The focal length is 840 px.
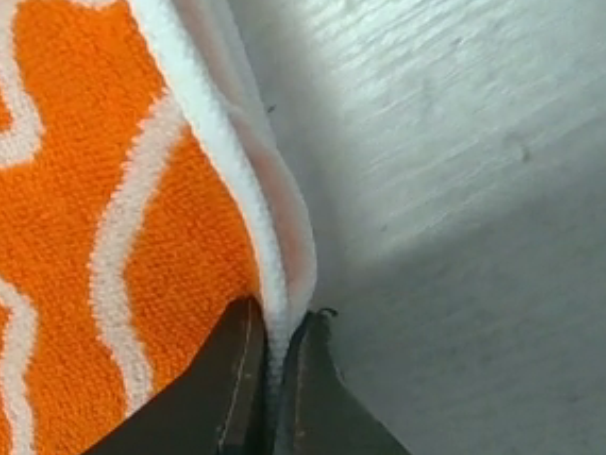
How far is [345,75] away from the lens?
138 mm

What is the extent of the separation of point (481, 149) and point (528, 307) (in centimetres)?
2.7

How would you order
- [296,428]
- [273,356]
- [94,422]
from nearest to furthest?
[296,428], [273,356], [94,422]

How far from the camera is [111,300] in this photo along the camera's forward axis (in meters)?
0.154

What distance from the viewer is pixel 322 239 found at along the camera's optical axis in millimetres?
148

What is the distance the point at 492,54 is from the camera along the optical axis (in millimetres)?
129

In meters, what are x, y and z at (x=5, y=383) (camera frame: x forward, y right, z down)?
(0.169, -0.060, 0.032)

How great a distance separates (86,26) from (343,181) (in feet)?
0.167

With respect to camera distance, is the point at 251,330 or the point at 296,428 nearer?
the point at 296,428

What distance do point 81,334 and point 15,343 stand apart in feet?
0.053

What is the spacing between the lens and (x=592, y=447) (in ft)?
0.464

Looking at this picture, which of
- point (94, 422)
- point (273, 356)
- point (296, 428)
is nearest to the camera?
point (296, 428)

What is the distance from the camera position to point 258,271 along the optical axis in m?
0.134

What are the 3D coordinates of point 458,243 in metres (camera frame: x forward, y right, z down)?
(0.139, 0.026, 0.003)

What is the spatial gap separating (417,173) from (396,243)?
1.3 centimetres

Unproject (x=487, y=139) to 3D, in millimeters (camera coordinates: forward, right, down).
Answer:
(133, 29, -14)

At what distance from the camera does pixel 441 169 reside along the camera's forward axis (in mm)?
137

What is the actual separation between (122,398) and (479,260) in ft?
0.238

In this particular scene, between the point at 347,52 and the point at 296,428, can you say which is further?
the point at 347,52

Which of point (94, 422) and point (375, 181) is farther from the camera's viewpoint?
point (94, 422)

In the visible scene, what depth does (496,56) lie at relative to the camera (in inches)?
5.08

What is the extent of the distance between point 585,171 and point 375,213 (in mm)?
35

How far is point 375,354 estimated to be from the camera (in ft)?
0.493
